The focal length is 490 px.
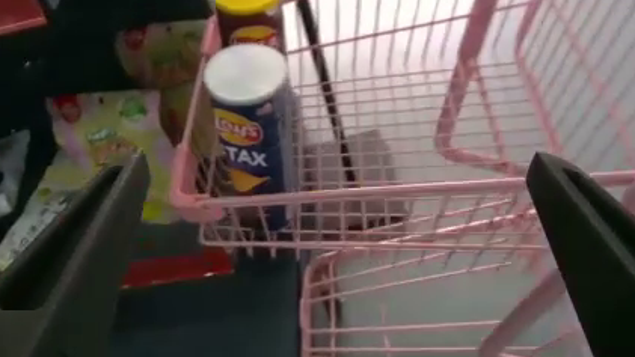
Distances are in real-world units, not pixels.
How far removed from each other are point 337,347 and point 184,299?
13.42 inches

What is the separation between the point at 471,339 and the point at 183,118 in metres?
0.739

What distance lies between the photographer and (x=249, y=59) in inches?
16.02

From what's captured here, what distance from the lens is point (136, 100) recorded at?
0.596 metres

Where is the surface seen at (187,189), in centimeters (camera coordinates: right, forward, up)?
(-12.3, 46.7, -1.0)

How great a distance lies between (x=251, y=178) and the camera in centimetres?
47.3

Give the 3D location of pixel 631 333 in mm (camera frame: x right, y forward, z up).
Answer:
(53, 85, -26)

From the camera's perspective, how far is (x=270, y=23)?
48.6 centimetres

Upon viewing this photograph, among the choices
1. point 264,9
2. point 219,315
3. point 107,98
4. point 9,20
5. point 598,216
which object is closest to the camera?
point 598,216

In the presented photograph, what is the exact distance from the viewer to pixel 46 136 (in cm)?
87.7

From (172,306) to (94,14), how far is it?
62.3 centimetres

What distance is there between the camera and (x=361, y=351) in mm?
1008

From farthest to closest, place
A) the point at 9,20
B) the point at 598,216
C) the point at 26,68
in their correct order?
the point at 26,68 > the point at 9,20 > the point at 598,216

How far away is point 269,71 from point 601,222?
0.330m

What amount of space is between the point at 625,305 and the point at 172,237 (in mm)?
660

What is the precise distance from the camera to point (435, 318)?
1.084 meters

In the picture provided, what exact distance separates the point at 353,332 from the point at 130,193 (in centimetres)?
100.4

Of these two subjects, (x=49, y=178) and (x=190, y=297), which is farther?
(x=190, y=297)

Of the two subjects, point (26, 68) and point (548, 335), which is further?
point (548, 335)

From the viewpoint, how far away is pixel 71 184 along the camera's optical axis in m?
0.764

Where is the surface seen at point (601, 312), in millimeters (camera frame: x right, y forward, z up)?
(53, 95, -25)

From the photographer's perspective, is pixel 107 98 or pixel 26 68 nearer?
pixel 107 98

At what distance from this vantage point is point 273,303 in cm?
100.8
